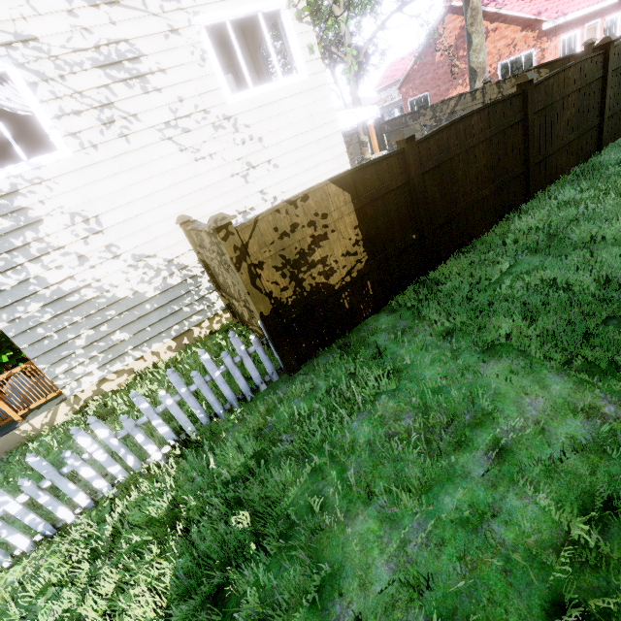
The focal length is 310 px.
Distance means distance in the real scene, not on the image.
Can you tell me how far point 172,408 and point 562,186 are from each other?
918 centimetres

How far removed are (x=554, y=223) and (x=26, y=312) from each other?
9.77 m

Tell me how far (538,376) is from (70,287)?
7.32 m

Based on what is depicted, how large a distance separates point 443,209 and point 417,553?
530 cm

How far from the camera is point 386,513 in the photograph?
2.74 m

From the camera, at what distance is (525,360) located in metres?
3.56

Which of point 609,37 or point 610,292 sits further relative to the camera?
point 609,37

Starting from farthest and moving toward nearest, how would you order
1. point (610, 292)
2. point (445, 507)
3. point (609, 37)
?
point (609, 37) > point (610, 292) > point (445, 507)

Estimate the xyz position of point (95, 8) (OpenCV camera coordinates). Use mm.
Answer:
(-3437, -4833, 4965)

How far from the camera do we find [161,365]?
6660mm

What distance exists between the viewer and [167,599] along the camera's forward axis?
2.82 metres

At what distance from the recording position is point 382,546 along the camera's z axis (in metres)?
2.54

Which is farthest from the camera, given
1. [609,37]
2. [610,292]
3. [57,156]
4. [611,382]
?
[609,37]

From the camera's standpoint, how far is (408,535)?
2.54m

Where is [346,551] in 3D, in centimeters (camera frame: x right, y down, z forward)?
(30, 202, 260)

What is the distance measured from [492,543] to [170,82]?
7.85 metres

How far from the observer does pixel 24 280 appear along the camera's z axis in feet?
17.5

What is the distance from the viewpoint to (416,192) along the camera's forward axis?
5230 mm

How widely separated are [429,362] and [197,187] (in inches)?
217

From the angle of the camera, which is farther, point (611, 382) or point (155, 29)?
point (155, 29)

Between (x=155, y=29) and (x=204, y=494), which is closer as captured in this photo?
(x=204, y=494)

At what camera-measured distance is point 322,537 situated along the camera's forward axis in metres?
2.76

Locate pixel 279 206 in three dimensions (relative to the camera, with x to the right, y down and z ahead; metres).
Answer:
(-0.41, -1.39, 4.12)
